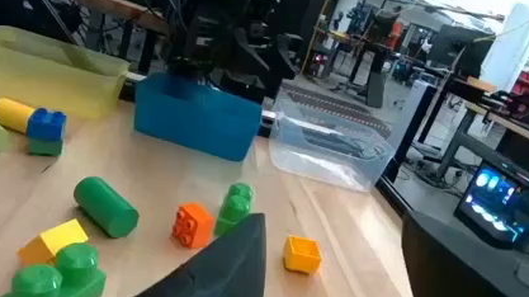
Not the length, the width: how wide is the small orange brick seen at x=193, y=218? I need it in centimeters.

3.4 cm

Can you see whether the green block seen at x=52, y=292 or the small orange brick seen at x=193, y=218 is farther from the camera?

the small orange brick

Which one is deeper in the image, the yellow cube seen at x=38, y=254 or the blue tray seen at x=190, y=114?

the blue tray

